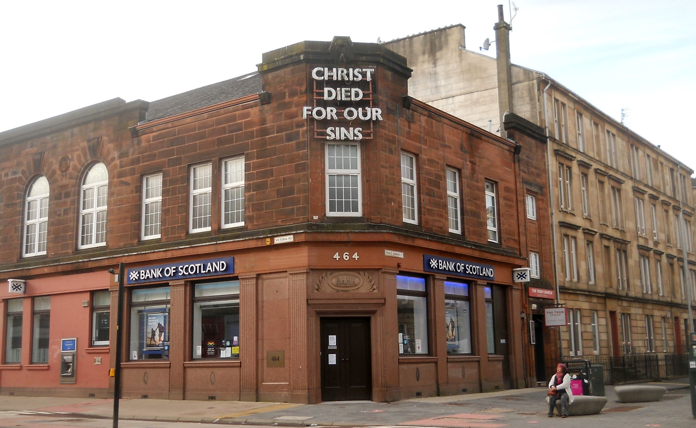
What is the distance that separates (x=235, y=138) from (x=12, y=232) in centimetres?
1131

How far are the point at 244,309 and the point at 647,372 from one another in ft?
77.7

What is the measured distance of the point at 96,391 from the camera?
79.7 feet

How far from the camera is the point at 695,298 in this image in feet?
163

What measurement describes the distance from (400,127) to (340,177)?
103 inches

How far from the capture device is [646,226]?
44031mm

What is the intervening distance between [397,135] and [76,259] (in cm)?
1206

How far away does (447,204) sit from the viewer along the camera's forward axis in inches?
960

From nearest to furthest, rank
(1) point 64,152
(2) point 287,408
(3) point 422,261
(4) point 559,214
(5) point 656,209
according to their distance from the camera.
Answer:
1. (2) point 287,408
2. (3) point 422,261
3. (1) point 64,152
4. (4) point 559,214
5. (5) point 656,209

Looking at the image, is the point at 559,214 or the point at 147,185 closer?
the point at 147,185

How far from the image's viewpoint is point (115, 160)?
1007 inches

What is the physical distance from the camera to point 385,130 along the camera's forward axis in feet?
71.4

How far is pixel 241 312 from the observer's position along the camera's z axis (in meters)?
21.4

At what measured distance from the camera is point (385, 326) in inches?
808

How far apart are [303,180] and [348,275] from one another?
2933 millimetres

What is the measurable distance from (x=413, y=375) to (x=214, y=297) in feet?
20.9

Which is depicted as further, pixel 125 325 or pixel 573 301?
pixel 573 301

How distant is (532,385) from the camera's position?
27.3m

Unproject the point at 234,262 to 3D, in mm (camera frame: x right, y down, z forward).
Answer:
(-3335, 1416, 21750)

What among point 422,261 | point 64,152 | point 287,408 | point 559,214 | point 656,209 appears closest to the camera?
point 287,408

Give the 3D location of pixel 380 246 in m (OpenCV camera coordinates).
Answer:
(0.90, 0.92, 20.77)

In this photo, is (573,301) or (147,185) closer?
(147,185)

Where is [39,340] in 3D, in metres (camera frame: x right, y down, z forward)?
(-11.01, 4.51, 26.50)
